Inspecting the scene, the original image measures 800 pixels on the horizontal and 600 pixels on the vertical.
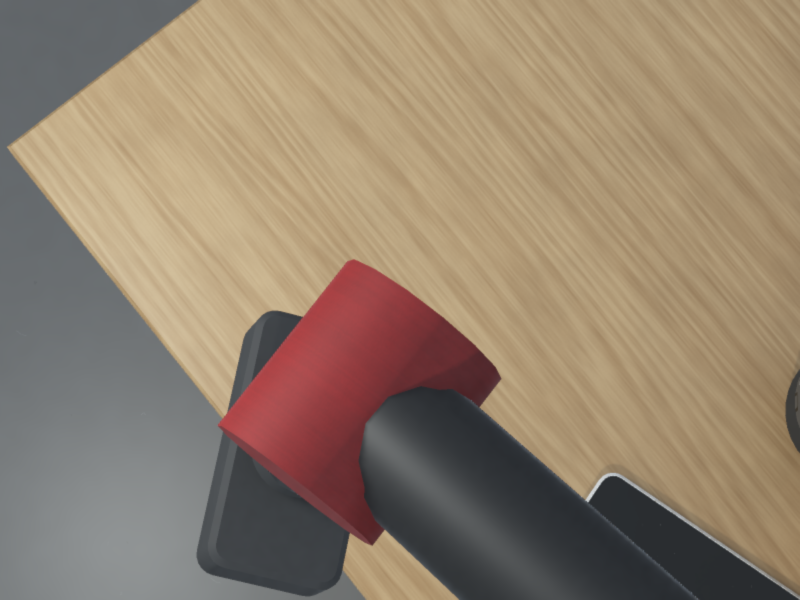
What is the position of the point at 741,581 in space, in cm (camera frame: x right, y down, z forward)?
(21.1, 17.4, 149.9)

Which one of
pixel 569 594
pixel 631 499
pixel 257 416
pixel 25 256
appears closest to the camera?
pixel 569 594

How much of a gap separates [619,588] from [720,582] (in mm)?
671

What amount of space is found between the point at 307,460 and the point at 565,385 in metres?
0.647

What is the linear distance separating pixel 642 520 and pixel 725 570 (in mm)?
59

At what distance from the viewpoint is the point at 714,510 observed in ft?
4.970

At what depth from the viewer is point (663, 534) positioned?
4.934ft

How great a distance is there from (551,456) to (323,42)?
305 millimetres

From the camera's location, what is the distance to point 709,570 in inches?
59.05

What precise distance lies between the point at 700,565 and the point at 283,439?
65.3cm

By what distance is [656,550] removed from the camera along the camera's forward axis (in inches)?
59.14

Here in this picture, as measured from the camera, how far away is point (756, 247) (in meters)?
1.544

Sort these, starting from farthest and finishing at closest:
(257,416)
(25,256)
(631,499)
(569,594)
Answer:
(25,256), (631,499), (257,416), (569,594)

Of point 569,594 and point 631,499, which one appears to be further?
point 631,499

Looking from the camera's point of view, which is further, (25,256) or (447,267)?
(25,256)

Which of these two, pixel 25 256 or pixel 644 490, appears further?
pixel 25 256

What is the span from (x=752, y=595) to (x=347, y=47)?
43.3cm

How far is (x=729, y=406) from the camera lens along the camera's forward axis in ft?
5.008

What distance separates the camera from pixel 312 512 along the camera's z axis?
104.3 cm

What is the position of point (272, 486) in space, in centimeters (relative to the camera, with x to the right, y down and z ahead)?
(-5.4, 7.9, 103.5)

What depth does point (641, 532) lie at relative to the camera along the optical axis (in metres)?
1.504

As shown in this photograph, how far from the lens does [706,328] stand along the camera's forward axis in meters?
1.535

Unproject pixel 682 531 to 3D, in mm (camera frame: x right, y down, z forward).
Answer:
(175, 143, 1504)
